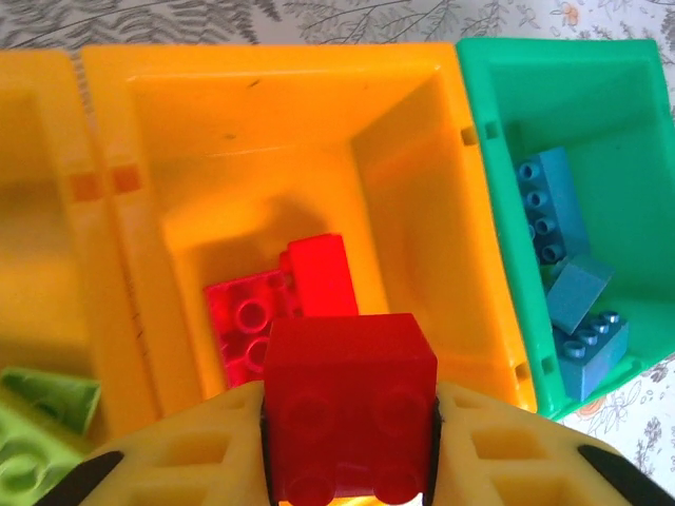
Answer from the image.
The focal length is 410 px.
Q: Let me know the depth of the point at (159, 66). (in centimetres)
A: Looks like 11 cm.
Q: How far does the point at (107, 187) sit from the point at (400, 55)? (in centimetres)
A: 10 cm or so.
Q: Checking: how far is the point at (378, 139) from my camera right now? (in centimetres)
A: The depth is 19 cm.
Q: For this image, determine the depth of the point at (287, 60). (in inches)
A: Roughly 5 in from the viewpoint.
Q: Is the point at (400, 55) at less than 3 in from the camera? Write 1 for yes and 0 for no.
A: 0
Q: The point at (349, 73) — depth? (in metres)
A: It's 0.13 m away.
